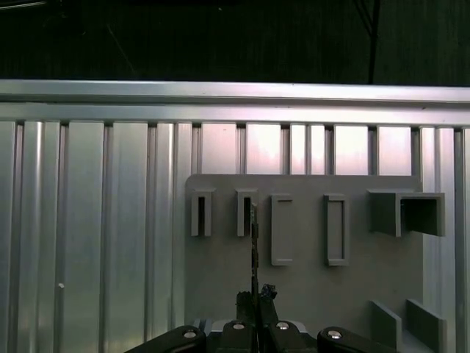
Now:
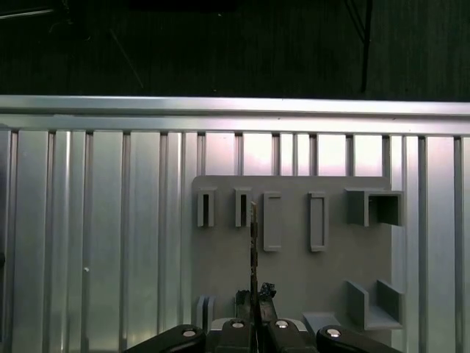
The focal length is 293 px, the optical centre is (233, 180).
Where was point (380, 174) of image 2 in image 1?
[409, 173]
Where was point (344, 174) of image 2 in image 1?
[366, 173]
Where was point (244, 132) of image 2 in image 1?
[247, 123]
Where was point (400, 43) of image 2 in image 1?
[409, 38]
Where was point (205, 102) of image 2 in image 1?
[201, 87]
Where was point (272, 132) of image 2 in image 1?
[281, 123]
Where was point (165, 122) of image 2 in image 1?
[154, 111]
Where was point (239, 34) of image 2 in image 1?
[240, 28]
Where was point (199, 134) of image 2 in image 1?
[194, 126]
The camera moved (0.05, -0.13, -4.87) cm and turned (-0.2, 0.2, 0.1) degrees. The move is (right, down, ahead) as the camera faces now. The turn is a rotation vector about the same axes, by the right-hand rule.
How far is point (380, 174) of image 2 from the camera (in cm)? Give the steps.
Same point in image 1: (409, 173)
Lens distortion: small
With the camera's turn undone = (409, 173) rotated by (0.2, -0.2, -0.1) degrees = (408, 172)
Parallax in x = 408 − 380 = 28 px
Pixels from centre = 408 − 233 = 175 px
Depth = (focal length × move right − pixels from centre × move ahead) / parallax = (293 × 0.05 − 175 × (-4.87)) / 28 = (14.65 − (-852.25)) / 28 = 866.9 / 28 = 31.0 cm
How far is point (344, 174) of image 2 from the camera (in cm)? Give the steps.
Same point in image 1: (366, 173)
Lens distortion: small
With the camera's turn undone = (366, 173) rotated by (0.2, -0.2, -0.1) degrees = (365, 172)
Parallax in x = 365 − 344 = 21 px
Pixels from centre = 365 − 233 = 132 px
Depth = (focal length × move right − pixels from centre × move ahead) / parallax = (293 × 0.05 − 132 × (-4.87)) / 21 = (14.65 − (-642.84)) / 21 = 657.49 / 21 = 31.3 cm
